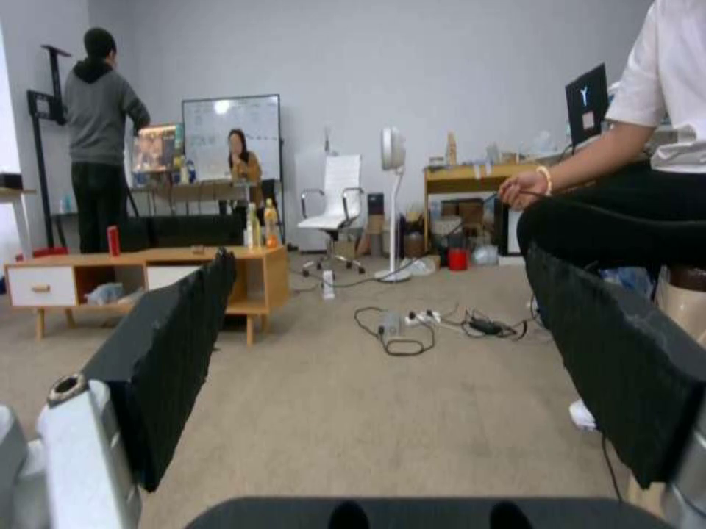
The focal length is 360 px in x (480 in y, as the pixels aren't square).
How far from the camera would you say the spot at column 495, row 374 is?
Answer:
155.9 centimeters
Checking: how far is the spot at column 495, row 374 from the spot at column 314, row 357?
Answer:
85.5 centimeters
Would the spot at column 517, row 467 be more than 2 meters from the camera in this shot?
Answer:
No
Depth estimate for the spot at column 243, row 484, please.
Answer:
101.5 centimeters
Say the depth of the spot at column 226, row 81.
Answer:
512.3 centimeters
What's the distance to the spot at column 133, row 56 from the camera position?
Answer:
517.5 centimeters
